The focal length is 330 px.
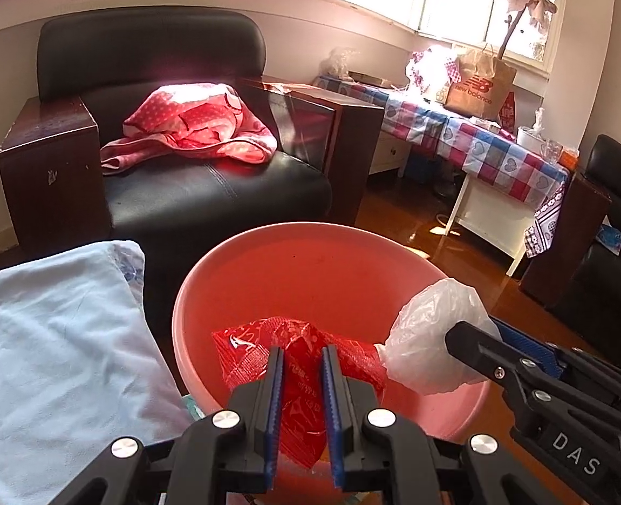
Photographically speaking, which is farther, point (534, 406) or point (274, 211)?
point (274, 211)

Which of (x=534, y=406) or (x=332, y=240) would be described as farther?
(x=332, y=240)

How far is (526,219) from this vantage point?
1182 mm

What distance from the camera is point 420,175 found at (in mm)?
1964

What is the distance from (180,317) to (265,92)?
36.33 inches

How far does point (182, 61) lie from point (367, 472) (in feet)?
3.767

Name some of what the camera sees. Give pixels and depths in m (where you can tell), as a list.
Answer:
- red wrapper (291, 355)
- pink basin (252, 274): 0.281 m

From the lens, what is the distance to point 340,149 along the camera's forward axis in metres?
0.827

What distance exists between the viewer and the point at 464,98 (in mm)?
1436

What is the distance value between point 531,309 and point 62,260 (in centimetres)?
144.9

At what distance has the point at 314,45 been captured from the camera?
1.482 meters

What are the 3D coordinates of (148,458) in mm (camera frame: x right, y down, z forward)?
(-39, 49, 62)

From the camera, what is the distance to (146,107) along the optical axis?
0.687 m

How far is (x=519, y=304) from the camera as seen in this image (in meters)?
1.144

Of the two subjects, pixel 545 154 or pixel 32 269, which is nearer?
pixel 32 269

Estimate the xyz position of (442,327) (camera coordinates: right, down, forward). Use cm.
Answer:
(6.6, 3.6, 15.4)

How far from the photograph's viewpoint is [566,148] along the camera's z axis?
117.0 cm

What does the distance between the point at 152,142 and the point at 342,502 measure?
0.822 metres
